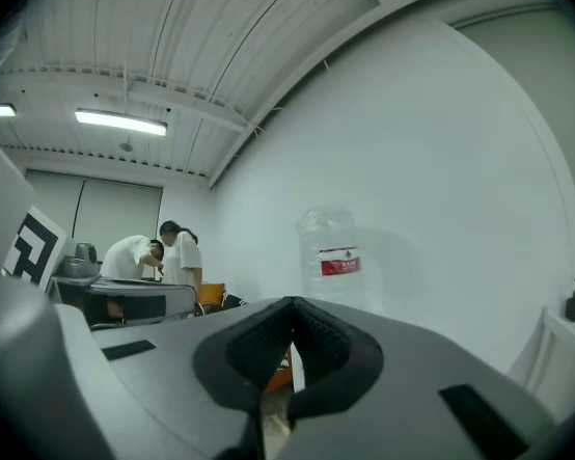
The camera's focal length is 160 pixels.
[INFO] the surface at <253, 307> to the bottle at <332, 258> straight line: 52 cm.
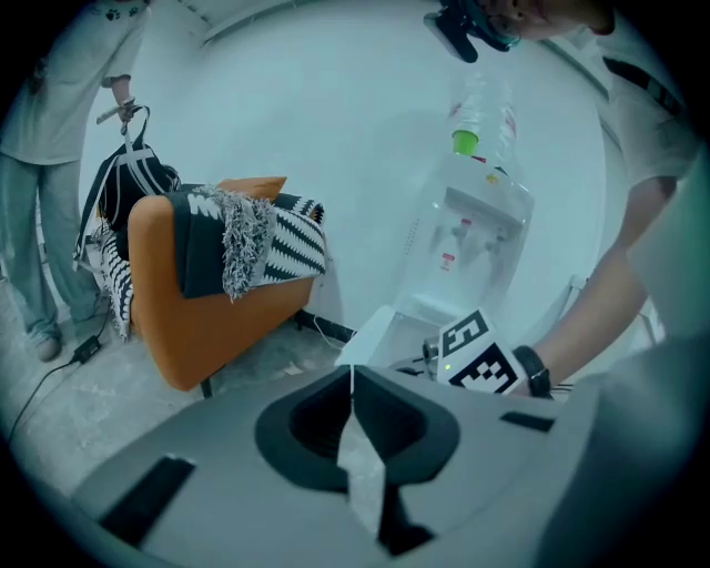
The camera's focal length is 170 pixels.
[INFO] the orange armchair at <211, 323> to the surface at <308, 254> straight line: 34 cm.
